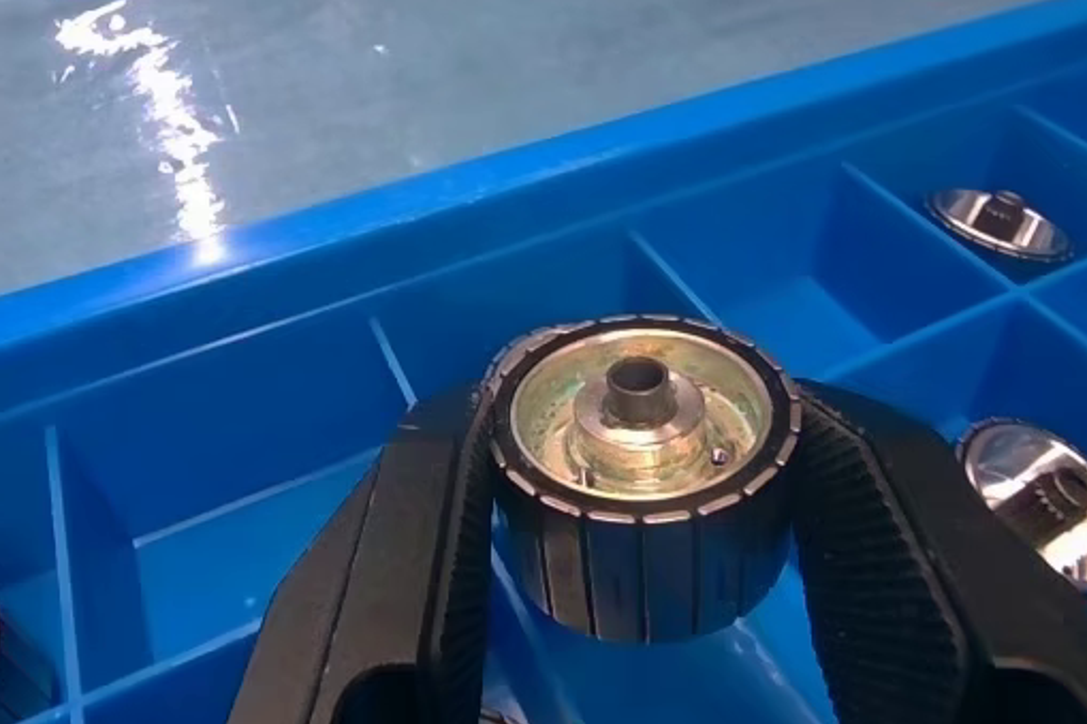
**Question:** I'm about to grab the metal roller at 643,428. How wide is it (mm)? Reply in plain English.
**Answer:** Probably around 28 millimeters.

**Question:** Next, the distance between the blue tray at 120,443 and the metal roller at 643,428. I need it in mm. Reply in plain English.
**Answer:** Roughly 100 millimeters in a straight line.

